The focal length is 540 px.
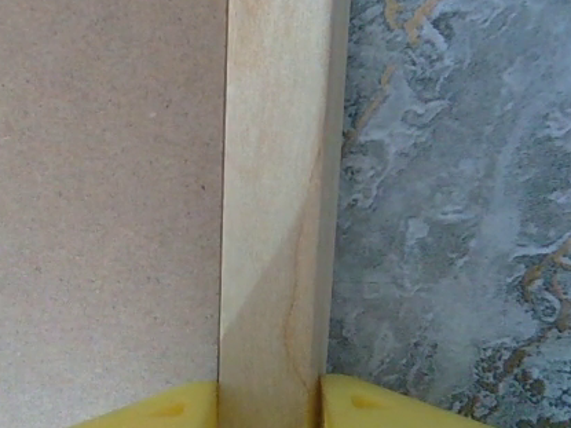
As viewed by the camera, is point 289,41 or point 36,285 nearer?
point 289,41

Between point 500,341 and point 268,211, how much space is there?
43 mm

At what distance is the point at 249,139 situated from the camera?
8.2 centimetres

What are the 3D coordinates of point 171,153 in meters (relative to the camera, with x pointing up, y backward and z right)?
(0.011, -0.098, -0.021)

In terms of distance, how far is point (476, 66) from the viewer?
0.082 metres

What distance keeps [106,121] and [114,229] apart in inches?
0.82

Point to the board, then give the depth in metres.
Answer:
(14, 117), 0.106 metres

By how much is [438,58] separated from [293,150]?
0.027 m

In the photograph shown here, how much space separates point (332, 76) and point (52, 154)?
5.9cm

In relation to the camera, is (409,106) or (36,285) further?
(36,285)

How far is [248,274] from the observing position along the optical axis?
0.280 feet

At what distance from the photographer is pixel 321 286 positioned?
0.289 feet

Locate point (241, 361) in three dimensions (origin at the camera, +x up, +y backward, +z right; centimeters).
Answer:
(-2.4, -8.8, -0.7)

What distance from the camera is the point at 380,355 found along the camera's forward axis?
0.095m

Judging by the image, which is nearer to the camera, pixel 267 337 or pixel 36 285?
pixel 267 337

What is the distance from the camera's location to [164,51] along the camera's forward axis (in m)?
0.095

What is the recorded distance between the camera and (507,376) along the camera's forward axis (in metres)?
0.090

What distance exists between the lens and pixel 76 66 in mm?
100
